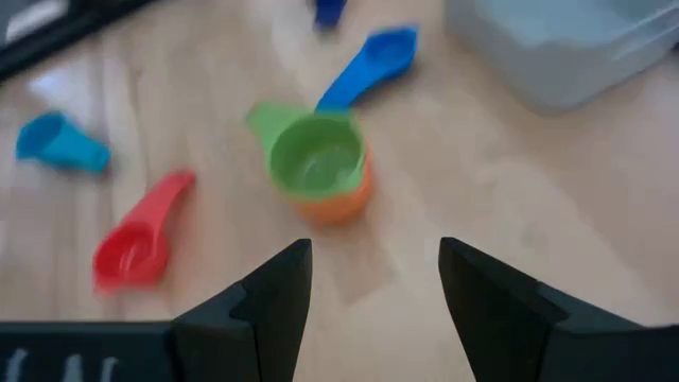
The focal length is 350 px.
How far left/right must the TCP travel to sit in line with the light blue cup at (53, 142) (cm)? Answer: left: 33.4 centimeters
With 19 centimeters more along my pointing direction, would I still be short of the light blue cup at (53, 142)? (yes/no) Answer: yes
How far off are the gripper fingertips from the handle at (150, 212) (cm)? Answer: 27.7 centimeters
